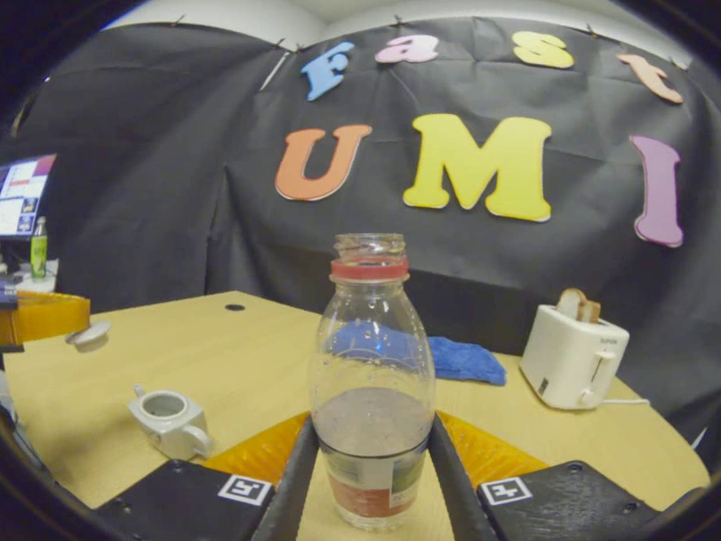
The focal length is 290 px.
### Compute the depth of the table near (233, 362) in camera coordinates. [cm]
43.1 cm

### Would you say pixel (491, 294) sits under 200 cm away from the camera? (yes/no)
Yes

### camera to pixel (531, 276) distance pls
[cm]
58.7 cm

